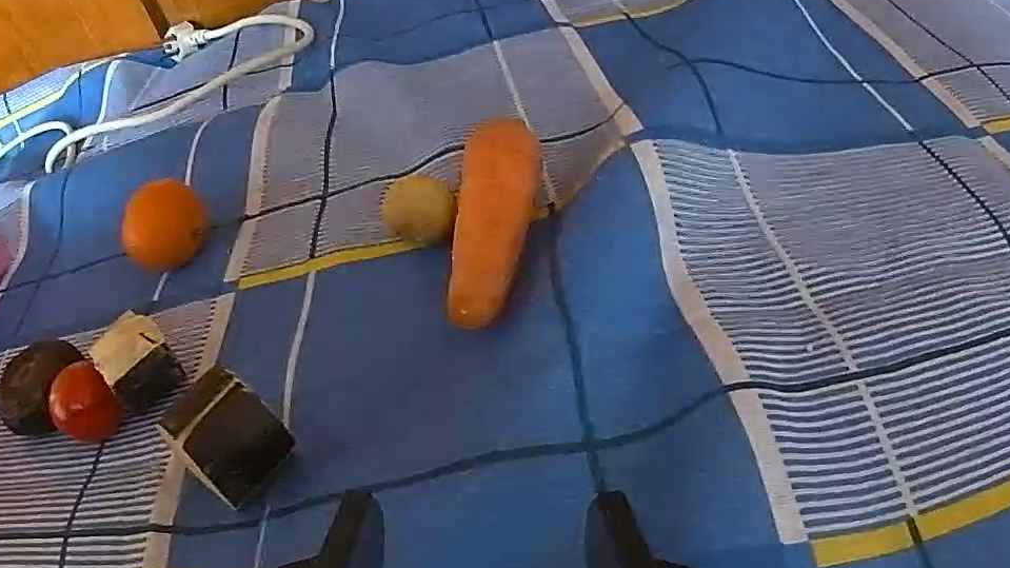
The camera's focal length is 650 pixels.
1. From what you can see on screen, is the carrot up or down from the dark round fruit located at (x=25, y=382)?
up
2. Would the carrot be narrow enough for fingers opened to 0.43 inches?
no
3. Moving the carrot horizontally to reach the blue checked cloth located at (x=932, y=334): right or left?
right
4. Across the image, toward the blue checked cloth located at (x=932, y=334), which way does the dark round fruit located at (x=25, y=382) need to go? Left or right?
right
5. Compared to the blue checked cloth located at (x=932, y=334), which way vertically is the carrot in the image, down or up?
up
